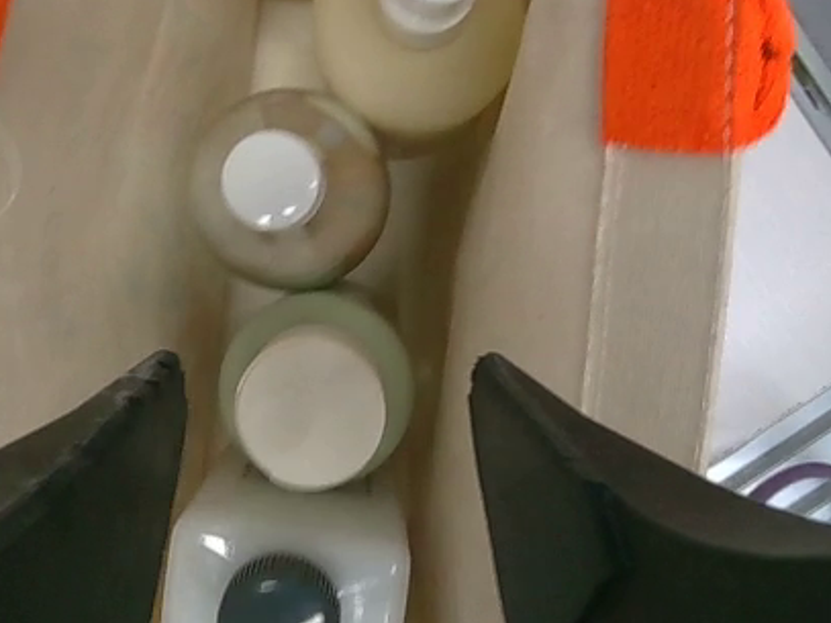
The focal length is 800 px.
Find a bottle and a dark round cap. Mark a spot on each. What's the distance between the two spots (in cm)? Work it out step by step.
Bottle: at (288, 170), depth ≈ 23.4 cm
Dark round cap: at (280, 613), depth ≈ 22.4 cm
Gap across the image ≈ 12.6 cm
Depth gap = 23.4 - 22.4 = 1.0 cm
Straight-line distance = √(gap across the image² + depth gap²) = √(12.6² + 1.0²) = 12.6 cm
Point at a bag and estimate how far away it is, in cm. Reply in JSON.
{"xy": [27, 250], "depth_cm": 19.4}
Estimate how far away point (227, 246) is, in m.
0.277
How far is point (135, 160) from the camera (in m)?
0.258
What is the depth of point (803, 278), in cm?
39.2
